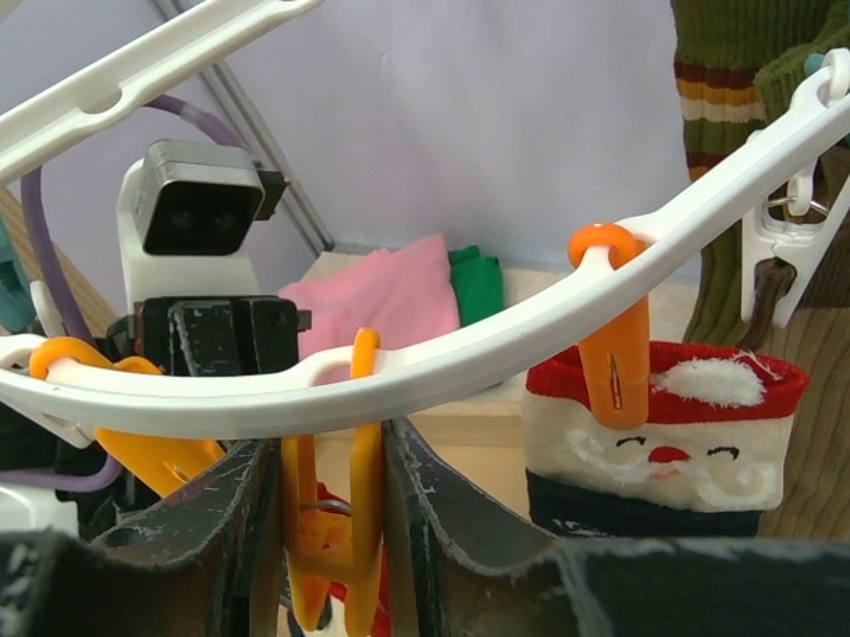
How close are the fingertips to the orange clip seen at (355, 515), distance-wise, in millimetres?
32 millimetres.

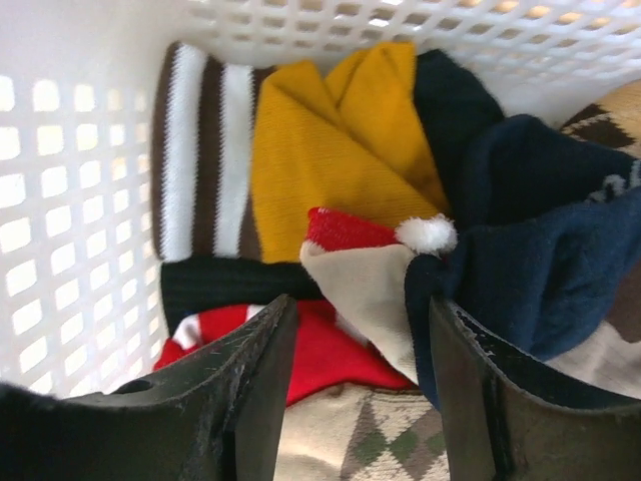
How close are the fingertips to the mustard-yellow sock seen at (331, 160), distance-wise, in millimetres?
50 millimetres.

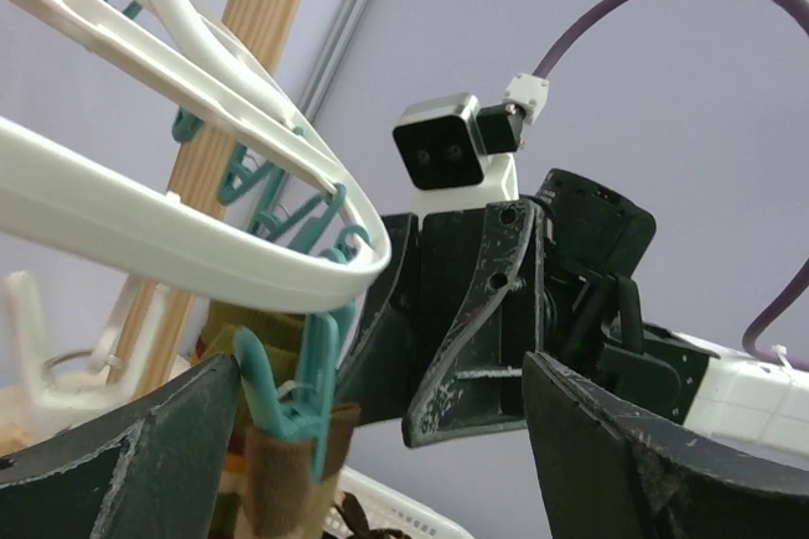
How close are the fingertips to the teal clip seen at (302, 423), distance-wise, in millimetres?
37 millimetres.

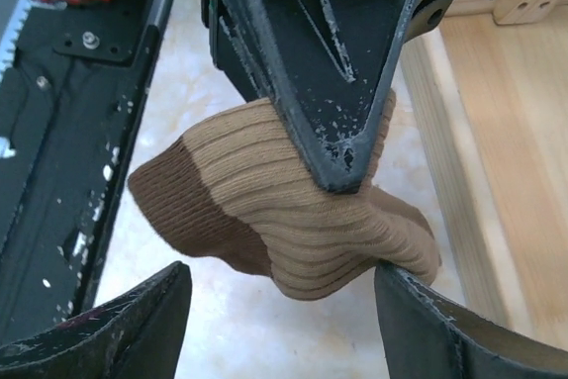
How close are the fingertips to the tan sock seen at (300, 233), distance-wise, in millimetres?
28 millimetres.

